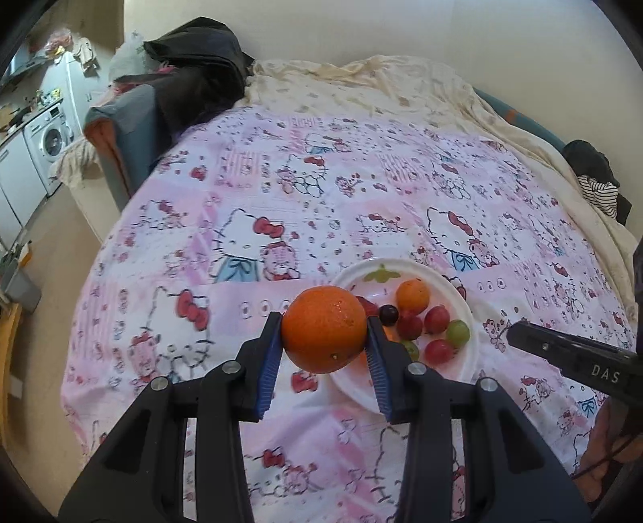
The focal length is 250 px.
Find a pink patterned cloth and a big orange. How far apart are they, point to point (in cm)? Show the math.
Pink patterned cloth: pixel (253, 213), depth ≈ 35.0 cm
Big orange: pixel (324, 322), depth ≈ 9.8 cm
Offset in the image plane ≈ 13.8 cm
Depth offset = 35.0 - 9.8 = 25.2 cm
Total distance = √(offset in the image plane² + depth offset²) = √(13.8² + 25.2²) = 28.7 cm
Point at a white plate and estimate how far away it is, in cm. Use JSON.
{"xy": [353, 382], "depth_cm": 22.2}
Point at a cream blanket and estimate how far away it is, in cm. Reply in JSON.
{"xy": [405, 87], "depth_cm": 101.0}
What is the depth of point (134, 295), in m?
0.22
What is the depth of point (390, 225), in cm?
37.4
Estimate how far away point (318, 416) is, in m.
0.20
